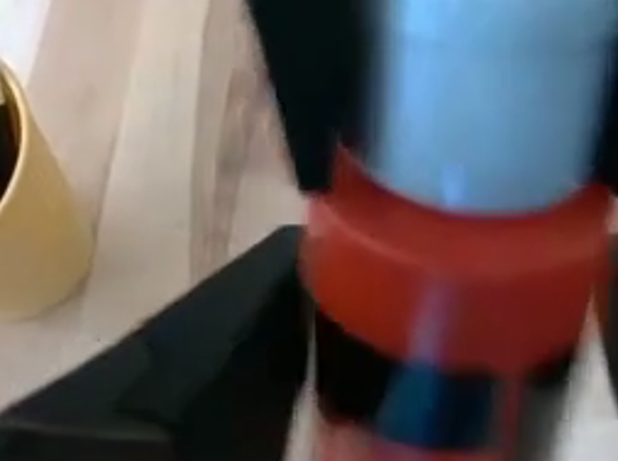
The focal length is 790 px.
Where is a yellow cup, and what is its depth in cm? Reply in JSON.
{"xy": [18, 267], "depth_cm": 24.8}
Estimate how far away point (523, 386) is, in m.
0.078
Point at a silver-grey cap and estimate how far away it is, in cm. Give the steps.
Position in the image: (501, 18)
Edges: (372, 63), (614, 57)
Apparent span = √((614 - 372)² + (63 - 57)²) = 242 px
Actual span ≈ 2.0 cm
Depth = focal length × actual span / apparent span = 790 × 2.0 / 242 = 6.5 cm
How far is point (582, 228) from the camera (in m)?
0.074
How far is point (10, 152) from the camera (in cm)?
25.6
